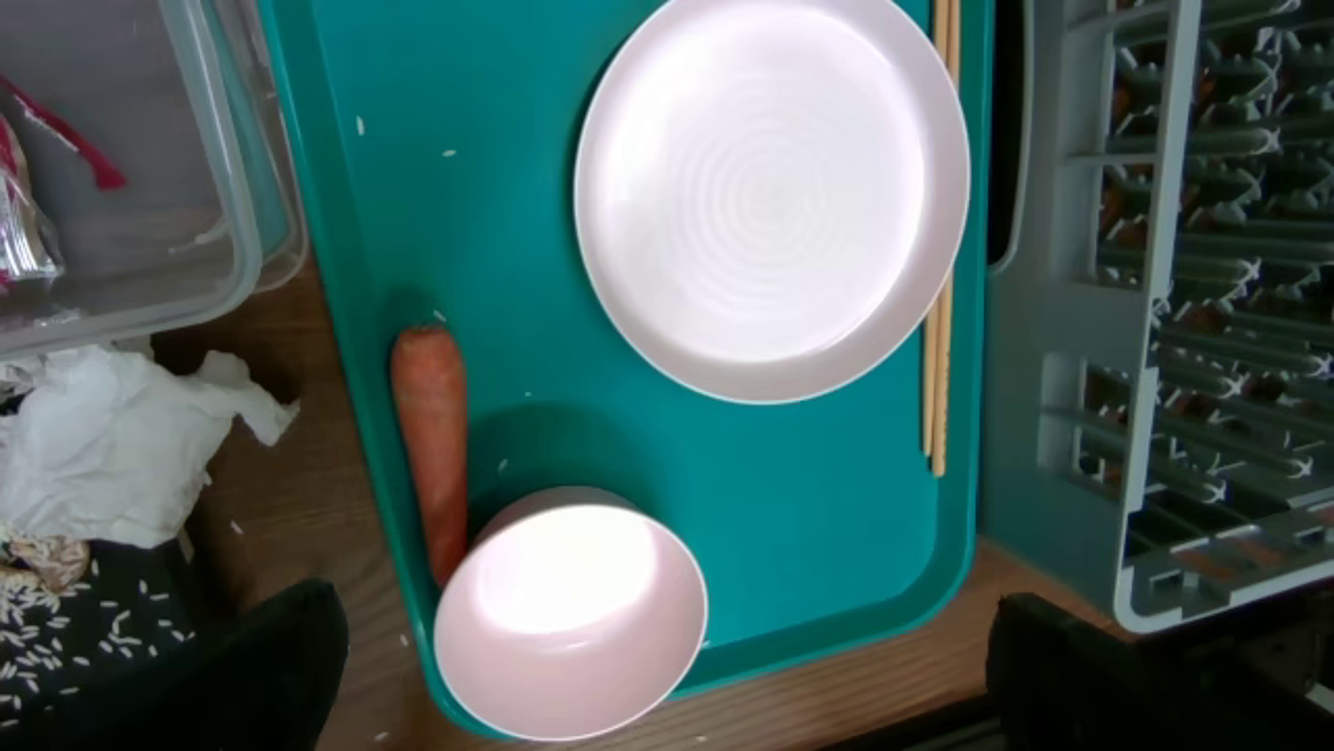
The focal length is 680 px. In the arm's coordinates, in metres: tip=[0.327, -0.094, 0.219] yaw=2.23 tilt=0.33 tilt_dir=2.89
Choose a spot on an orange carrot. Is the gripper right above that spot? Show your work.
Orange carrot: at (424, 361)
Where the gripper would land: (537, 328)
Gap right in the picture ~ -0.047 m
Gap up in the picture ~ -0.007 m
Picture right, in the arm's axes = (cos(yaw), sin(yaw)) = (cos(2.23), sin(2.23)) = (-0.612, 0.790)
Picture up, in the arm's axes = (-sin(yaw), cos(yaw)) = (-0.790, -0.612)
Move = gap right * picture right + gap up * picture up = -0.047 * (-0.612, 0.790) + (-0.007) * (-0.790, -0.612) = (0.034, -0.033) m
New position = tip + move = (0.327, -0.094) + (0.034, -0.033) = (0.361, -0.127) m
Length of the move = sqrt(0.034**2 + (-0.033)**2) = 0.047 m
Lined up (within 0.02 m)? 0.047 >= 0.02, so no
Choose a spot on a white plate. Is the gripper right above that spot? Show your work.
White plate: at (772, 170)
Where the gripper would land: (537, 328)
Gap right in the picture ~ 0.107 m
Gap up in the picture ~ 0.069 m
Picture right, in the arm's axes = (cos(yaw), sin(yaw)) = (cos(2.23), sin(2.23)) = (-0.612, 0.790)
Picture up, in the arm's axes = (-sin(yaw), cos(yaw)) = (-0.790, -0.612)
Move = gap right * picture right + gap up * picture up = 0.107 * (-0.612, 0.790) + 0.069 * (-0.790, -0.612) = (-0.120, 0.042) m
New position = tip + move = (0.327, -0.094) + (-0.120, 0.042) = (0.207, -0.052) m
Length of the move = sqrt((-0.120)**2 + 0.042**2) = 0.127 m
Lined up (within 0.02 m)? 0.127 >= 0.02, so no
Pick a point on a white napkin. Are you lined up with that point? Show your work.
White napkin: at (113, 434)
Where the gripper would land: (537, 328)
Gap right in the picture ~ -0.142 m
Gap up in the picture ~ -0.019 m
Picture right, in the arm's axes = (cos(yaw), sin(yaw)) = (cos(2.23), sin(2.23)) = (-0.612, 0.790)
Picture up, in the arm's axes = (-sin(yaw), cos(yaw)) = (-0.790, -0.612)
Move = gap right * picture right + gap up * picture up = -0.142 * (-0.612, 0.790) + (-0.019) * (-0.790, -0.612) = (0.102, -0.101) m
New position = tip + move = (0.327, -0.094) + (0.102, -0.101) = (0.429, -0.195) m
Length of the move = sqrt(0.102**2 + (-0.101)**2) = 0.144 m
Lined up (within 0.02 m)? 0.144 >= 0.02, so no
